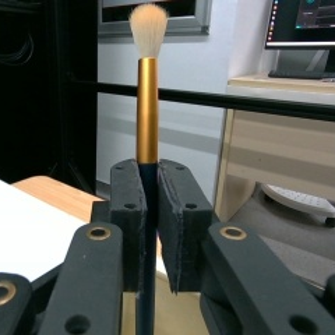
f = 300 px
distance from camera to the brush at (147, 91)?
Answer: Approximately 0.09 m
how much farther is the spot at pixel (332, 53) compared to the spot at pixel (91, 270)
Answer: Approximately 1.42 m
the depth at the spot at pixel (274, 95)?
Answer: Approximately 1.16 m
